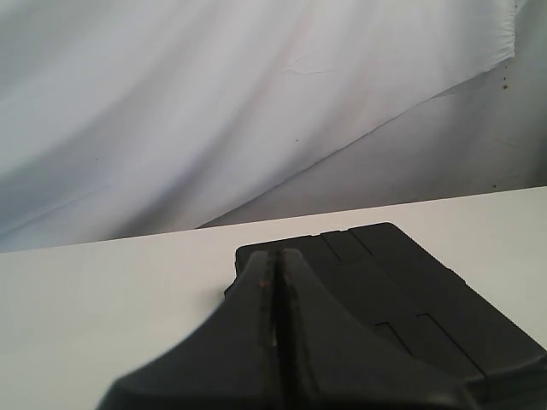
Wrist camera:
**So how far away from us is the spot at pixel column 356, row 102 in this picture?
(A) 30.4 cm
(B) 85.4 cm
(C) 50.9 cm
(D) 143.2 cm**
(B) 85.4 cm

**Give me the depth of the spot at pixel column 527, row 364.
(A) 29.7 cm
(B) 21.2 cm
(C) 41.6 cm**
(A) 29.7 cm

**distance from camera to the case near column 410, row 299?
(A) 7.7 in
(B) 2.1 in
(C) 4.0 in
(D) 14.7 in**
(D) 14.7 in

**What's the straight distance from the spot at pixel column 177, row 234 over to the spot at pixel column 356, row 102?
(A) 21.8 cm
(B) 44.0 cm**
(B) 44.0 cm

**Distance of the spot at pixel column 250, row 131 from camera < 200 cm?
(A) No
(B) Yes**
(B) Yes

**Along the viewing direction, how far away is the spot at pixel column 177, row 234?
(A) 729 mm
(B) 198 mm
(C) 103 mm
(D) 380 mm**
(A) 729 mm

